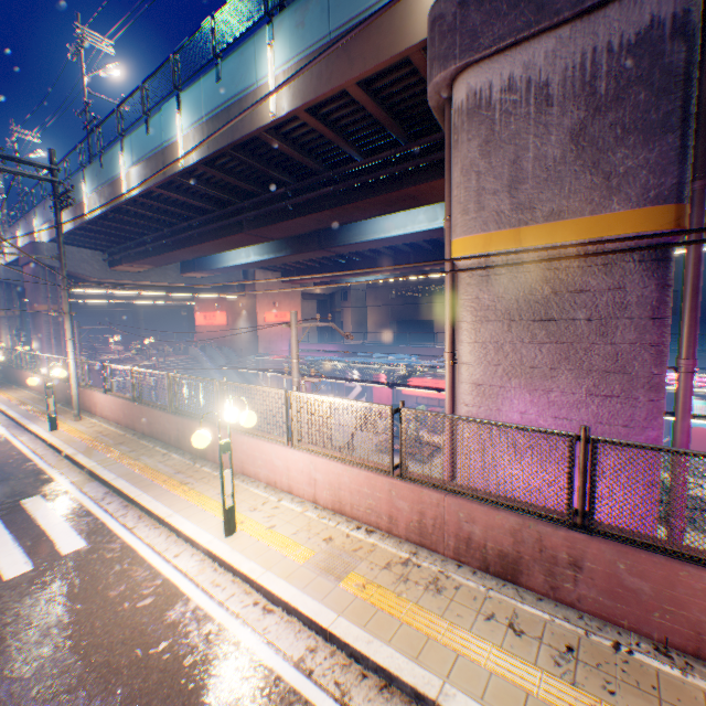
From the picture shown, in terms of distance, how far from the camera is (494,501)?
4.82 meters

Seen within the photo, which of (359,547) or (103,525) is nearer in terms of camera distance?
(359,547)

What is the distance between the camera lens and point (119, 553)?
6023mm

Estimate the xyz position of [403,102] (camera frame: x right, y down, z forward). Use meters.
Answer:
(1.38, -6.90, 9.70)

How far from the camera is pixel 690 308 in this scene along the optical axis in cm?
529

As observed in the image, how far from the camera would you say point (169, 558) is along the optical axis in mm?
5836

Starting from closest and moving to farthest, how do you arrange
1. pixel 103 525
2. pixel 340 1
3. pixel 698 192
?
1. pixel 698 192
2. pixel 103 525
3. pixel 340 1

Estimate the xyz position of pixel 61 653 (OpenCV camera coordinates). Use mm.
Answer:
(-3474, 3579, 4203)

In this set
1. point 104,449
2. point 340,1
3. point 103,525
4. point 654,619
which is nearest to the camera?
point 654,619

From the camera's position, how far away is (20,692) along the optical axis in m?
3.77

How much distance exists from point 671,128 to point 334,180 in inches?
411

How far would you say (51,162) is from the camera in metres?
12.7

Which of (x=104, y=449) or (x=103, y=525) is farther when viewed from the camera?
(x=104, y=449)

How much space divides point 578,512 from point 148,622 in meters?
5.68

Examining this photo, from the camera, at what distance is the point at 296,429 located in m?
7.10

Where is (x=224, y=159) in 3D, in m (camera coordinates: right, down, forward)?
(-4.72, -7.11, 12.97)

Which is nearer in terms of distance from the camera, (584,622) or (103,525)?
(584,622)

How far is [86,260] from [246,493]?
26.4m

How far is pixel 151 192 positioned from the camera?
16.2m

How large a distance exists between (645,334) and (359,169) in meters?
10.5

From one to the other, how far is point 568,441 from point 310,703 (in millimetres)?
3972

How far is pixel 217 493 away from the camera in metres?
7.60

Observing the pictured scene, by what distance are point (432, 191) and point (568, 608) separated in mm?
11271
